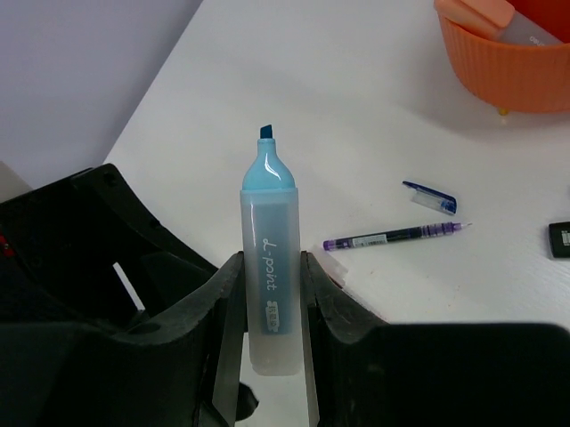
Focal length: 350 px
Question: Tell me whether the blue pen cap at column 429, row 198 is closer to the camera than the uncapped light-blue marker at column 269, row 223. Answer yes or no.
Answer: no

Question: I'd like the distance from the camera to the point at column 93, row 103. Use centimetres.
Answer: Roughly 54.6 cm.

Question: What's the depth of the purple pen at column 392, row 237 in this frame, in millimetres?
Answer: Somewhere near 290 mm.

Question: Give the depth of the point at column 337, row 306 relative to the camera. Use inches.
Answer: It's about 3.5 in away.

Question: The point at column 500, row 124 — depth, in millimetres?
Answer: Maybe 276 mm.

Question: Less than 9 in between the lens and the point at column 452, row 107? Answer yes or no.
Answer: no

